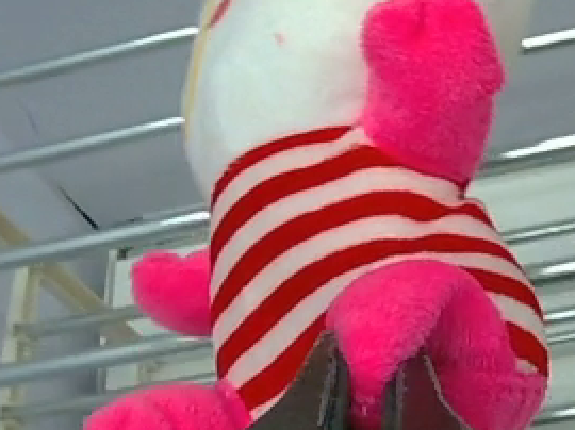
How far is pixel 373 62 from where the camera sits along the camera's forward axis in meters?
0.16

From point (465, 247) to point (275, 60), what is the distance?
58 millimetres

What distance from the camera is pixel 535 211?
724 millimetres

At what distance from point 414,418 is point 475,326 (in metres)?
0.04

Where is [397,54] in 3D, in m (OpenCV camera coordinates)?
(0.021, -0.030, 0.158)

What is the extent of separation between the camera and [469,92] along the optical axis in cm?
15.8

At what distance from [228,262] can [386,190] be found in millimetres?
34

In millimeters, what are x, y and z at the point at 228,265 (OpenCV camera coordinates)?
(-11, 10, 165)

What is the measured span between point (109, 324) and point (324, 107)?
54.4cm

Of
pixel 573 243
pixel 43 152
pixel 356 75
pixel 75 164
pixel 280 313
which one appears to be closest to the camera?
pixel 280 313

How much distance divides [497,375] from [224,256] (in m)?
0.06

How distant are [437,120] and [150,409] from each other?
74mm

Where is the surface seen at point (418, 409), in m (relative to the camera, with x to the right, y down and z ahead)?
(0.016, 0.024, 0.102)

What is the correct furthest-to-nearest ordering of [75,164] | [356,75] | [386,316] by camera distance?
1. [75,164]
2. [356,75]
3. [386,316]

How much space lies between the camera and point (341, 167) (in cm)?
16.1

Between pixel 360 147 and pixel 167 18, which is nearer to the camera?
pixel 360 147

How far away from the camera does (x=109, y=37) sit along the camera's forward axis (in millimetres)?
643

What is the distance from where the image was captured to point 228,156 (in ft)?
0.59

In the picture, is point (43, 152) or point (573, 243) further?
point (573, 243)

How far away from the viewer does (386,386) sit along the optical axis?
11.5 cm

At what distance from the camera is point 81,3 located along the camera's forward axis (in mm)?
617

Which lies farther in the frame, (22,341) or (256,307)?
(22,341)

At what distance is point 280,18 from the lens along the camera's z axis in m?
0.18
